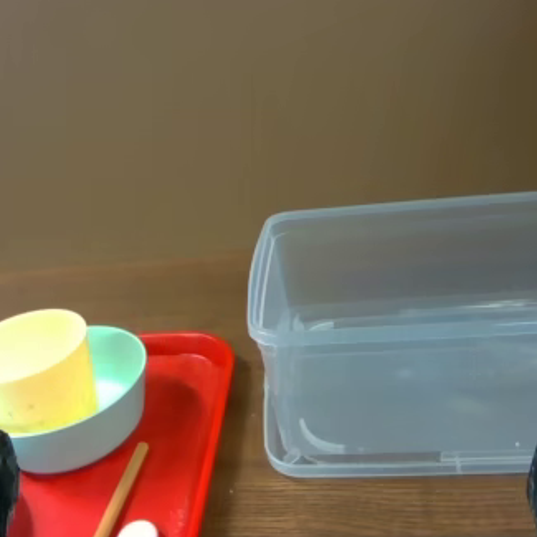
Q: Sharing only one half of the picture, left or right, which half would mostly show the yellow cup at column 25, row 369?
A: Left
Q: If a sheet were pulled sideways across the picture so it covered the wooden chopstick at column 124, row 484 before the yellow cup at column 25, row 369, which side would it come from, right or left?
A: Right
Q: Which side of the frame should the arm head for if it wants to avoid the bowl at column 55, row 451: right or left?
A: Right
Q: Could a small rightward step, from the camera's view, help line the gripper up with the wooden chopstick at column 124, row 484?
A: No
